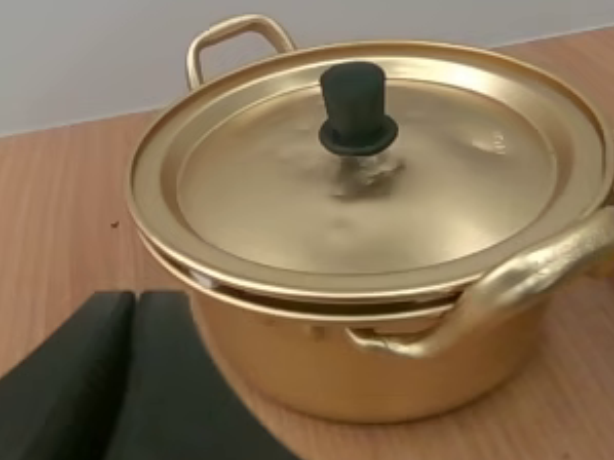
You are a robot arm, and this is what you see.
**please estimate depth for the spot at pixel 19,23
A rough figure will do.**
44 centimetres

**how far the spot at pixel 612,224 from the spot at pixel 321,428
A rough figure will do.**
12 centimetres

**Work out whether the spot at pixel 612,224 or the spot at pixel 321,428 is the more distant one.**
the spot at pixel 321,428

**Give me the range from the camera to the spot at pixel 504,409. A rough figure will do.**
29 centimetres

**Looking at this photo, what's the depth of the spot at pixel 600,419? A rough figure will do.**
28 centimetres

